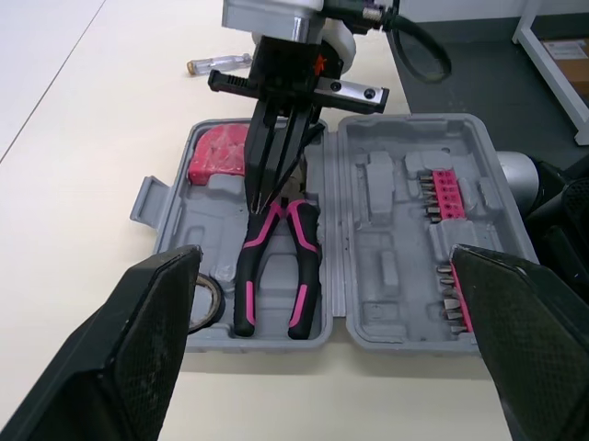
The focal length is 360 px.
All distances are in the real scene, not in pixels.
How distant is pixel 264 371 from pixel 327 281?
0.214ft

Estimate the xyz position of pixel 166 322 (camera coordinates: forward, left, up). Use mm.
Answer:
(74, 27, -21)

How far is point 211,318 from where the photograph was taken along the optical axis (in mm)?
221

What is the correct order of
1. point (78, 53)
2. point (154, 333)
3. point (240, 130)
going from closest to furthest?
1. point (154, 333)
2. point (240, 130)
3. point (78, 53)

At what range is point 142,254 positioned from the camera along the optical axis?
26.9 centimetres

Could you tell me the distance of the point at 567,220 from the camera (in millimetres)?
264

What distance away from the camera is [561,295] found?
6.6 centimetres

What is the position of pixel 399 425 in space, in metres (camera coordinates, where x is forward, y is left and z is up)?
(0.195, -0.055, -0.110)

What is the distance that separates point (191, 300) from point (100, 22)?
55.3 cm

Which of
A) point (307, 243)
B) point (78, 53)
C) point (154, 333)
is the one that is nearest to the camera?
point (154, 333)

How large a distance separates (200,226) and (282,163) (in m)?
0.091

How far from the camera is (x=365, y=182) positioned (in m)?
0.279

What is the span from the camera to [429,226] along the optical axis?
24.9cm

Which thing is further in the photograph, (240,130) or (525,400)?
(240,130)

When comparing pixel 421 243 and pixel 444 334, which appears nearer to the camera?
pixel 444 334

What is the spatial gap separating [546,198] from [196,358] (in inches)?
13.44

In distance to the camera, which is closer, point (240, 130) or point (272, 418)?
point (272, 418)

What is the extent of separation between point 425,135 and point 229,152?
0.164 metres

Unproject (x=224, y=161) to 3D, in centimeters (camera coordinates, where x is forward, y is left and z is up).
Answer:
(28.6, 5.8, 4.8)

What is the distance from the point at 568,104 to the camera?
131.0 cm

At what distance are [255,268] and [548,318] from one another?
0.187m

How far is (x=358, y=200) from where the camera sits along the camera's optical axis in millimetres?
263

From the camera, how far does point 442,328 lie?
0.217 m
